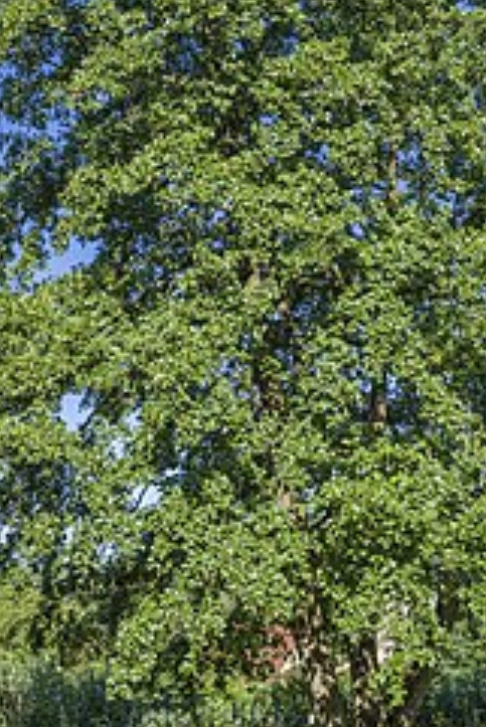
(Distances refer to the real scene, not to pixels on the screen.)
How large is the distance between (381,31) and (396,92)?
3.18 ft

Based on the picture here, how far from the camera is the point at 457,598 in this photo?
1660cm

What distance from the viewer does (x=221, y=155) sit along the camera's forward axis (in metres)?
17.1

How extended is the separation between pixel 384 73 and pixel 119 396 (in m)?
5.33

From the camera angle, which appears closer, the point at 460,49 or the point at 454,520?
the point at 454,520

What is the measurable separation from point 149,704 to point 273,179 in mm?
7648

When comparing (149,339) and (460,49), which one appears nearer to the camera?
(149,339)

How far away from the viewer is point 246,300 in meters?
15.4

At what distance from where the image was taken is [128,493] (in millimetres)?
15571

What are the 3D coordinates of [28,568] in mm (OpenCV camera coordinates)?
(-2636, 2520, 17241)

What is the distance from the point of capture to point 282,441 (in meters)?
15.2

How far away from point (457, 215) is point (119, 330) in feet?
18.6

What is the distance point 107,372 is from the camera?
15.4 metres

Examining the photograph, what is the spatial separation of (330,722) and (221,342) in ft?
17.7

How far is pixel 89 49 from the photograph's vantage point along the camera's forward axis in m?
17.8

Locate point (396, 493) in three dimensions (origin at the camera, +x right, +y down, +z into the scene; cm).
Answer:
(168, 141, 1474)

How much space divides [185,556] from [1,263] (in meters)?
5.13

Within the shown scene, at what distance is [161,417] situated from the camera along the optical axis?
1485 centimetres

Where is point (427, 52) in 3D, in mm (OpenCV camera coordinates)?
(2459, -4166, 17654)

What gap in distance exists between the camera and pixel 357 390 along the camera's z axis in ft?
50.7

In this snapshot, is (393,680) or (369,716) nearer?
(393,680)
